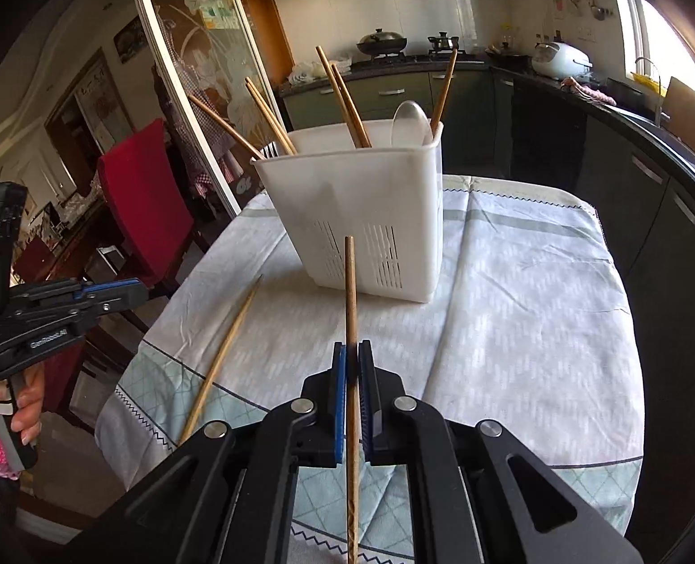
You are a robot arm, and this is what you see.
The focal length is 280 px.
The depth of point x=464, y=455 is 6.5 cm.
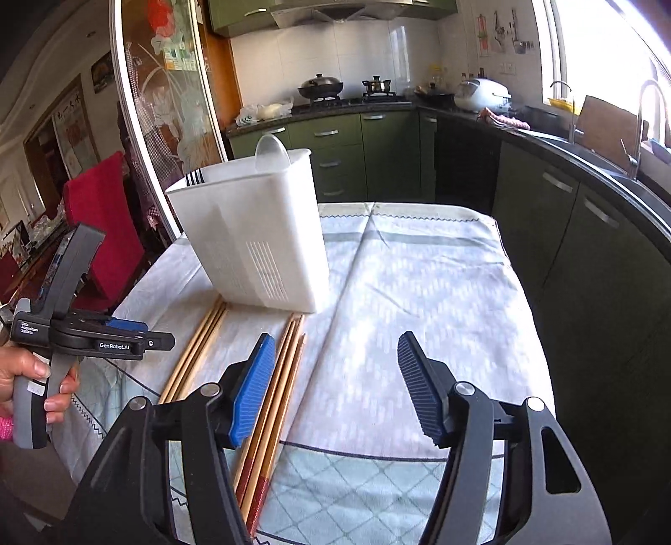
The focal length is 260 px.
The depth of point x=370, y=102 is 142.1 cm.
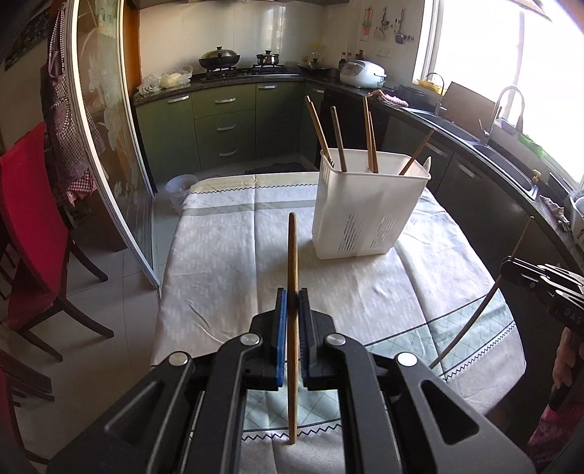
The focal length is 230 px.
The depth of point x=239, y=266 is 33.1 cm.
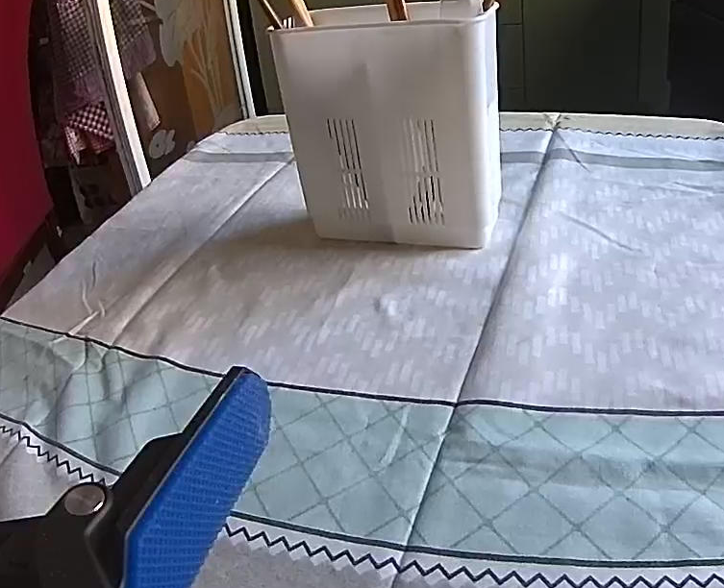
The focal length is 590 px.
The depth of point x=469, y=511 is 24.0 cm.
